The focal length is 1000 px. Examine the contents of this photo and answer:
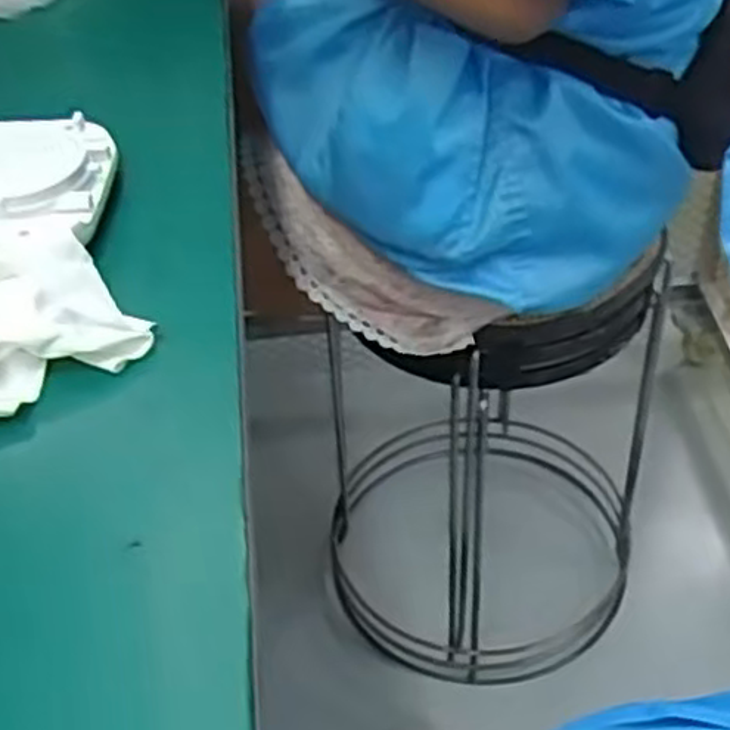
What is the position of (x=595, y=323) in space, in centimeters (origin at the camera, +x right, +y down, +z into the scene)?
(19.1, -3.4, 83.0)

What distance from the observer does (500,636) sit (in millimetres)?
1188

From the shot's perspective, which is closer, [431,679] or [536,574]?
[431,679]

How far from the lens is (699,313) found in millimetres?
1435

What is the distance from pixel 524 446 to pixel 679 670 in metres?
0.359

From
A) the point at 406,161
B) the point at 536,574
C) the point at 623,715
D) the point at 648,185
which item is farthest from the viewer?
the point at 536,574

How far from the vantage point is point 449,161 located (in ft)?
2.196

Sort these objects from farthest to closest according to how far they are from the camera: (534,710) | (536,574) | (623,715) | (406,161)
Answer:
(536,574) → (534,710) → (406,161) → (623,715)

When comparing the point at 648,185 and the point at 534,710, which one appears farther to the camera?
the point at 534,710

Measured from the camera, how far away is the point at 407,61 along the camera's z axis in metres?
0.676

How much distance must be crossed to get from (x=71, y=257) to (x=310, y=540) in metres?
0.842

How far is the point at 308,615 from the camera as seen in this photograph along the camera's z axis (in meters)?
1.151

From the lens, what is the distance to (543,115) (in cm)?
67.7

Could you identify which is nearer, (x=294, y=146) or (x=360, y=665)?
(x=294, y=146)

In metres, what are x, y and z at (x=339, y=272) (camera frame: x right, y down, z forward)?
(-0.018, -0.068, 0.752)

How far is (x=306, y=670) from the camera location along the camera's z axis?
110.8cm

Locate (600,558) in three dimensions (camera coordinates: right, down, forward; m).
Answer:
(0.304, 0.248, 1.261)

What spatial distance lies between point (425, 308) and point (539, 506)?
61.2 centimetres

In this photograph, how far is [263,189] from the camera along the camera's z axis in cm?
74.7

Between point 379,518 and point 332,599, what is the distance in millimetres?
161

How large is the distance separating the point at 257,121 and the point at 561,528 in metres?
0.743

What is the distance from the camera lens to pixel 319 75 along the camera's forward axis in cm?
73.5

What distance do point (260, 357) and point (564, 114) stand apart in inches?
30.57
